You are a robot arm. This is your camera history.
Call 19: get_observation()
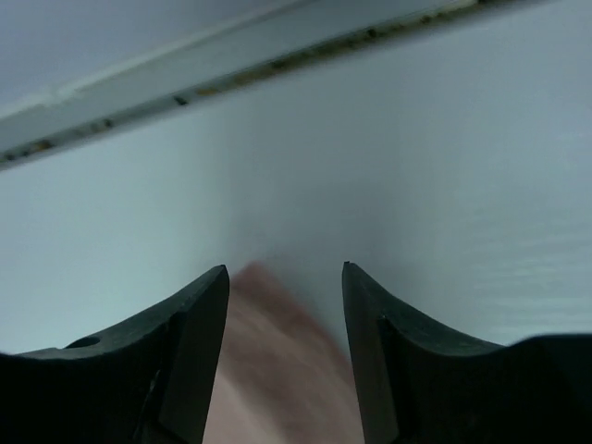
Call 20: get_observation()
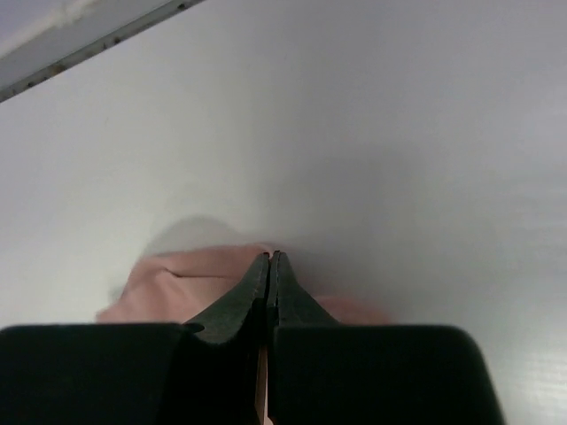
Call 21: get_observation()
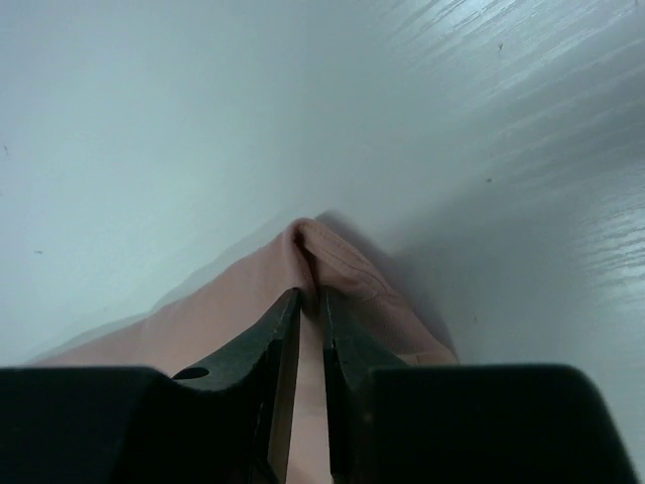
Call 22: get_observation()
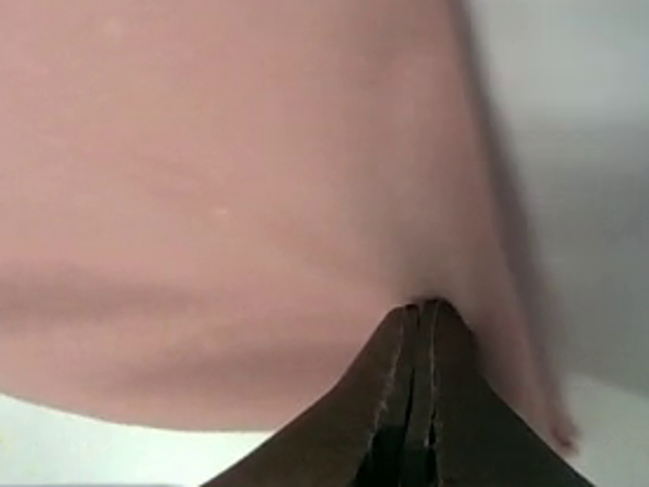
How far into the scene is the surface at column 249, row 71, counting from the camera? About 14.7 cm.
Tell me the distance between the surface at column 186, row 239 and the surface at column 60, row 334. About 6.4 cm.
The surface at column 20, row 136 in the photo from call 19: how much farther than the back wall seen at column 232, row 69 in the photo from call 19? About 5.3 cm.
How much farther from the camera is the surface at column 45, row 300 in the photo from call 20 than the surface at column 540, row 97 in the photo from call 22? 14.4 cm.
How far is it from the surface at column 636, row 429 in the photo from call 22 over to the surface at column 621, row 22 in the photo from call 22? About 6.6 cm.
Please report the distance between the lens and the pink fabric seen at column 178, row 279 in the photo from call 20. About 18.2 cm.
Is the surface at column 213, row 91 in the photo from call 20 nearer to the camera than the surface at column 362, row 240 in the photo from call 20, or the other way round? The surface at column 362, row 240 in the photo from call 20.
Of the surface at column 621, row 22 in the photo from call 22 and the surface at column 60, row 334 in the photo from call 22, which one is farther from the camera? The surface at column 60, row 334 in the photo from call 22.
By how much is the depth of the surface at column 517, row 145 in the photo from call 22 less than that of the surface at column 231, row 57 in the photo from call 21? 2.6 cm.
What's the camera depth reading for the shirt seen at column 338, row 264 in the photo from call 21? About 15.3 cm.
